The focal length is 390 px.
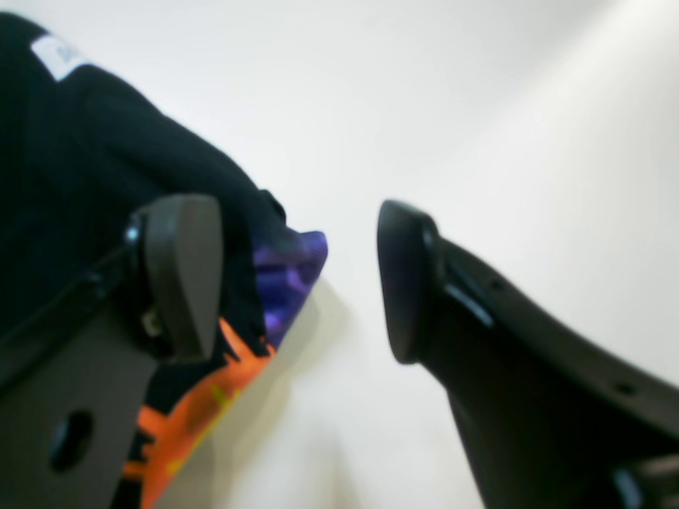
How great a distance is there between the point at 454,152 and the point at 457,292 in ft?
0.667

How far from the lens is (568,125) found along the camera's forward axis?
28.8cm

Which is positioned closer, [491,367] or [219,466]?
[491,367]

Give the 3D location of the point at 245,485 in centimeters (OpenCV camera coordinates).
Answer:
(-4.4, 10.8, 17.6)

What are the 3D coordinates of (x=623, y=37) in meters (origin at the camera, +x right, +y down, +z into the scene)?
(0.224, -0.172, 0.331)

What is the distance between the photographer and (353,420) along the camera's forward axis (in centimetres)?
19.6

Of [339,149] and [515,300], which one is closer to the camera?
[515,300]

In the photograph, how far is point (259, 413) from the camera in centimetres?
18.7

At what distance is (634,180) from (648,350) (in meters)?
0.115

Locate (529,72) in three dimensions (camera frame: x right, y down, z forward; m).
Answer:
(0.137, -0.133, 0.299)

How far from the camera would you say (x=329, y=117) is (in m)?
0.252

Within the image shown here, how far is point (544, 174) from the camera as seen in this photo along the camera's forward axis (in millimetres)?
270

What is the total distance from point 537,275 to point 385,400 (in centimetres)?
12.0

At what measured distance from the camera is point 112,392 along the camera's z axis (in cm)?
7.3

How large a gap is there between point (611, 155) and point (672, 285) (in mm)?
92

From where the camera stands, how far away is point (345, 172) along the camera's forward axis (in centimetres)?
24.1

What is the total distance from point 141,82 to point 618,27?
1.215 ft

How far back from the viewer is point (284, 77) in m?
0.256

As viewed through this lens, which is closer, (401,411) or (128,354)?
(128,354)

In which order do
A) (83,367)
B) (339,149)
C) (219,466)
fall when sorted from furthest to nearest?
(339,149) > (219,466) > (83,367)

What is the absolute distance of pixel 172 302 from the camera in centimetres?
8.2

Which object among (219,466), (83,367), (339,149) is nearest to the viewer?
(83,367)

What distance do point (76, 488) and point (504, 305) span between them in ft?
0.269
